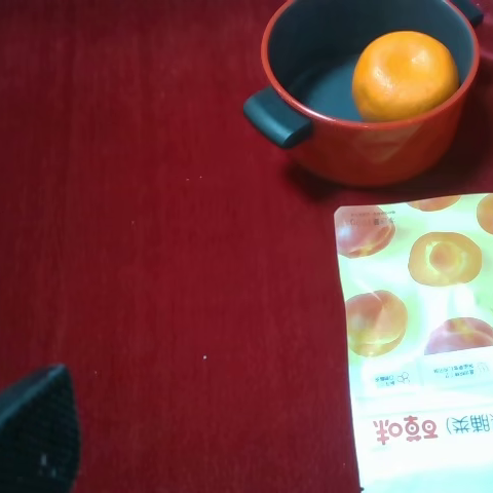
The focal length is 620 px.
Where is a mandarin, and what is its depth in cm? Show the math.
Position in the image: (404, 75)
Edge pixels: (352, 89), (453, 60)
Size in pixels = √((453 − 352)² + (89 − 60)²) = 105 px
Physical size ≈ 7.0 cm
Distance from the camera = focal length × physical size / size in pixels = 620 × 7.0 / 105 = 41.3 cm
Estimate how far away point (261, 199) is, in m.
0.442
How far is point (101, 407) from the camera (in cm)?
36.7
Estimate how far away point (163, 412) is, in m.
0.365
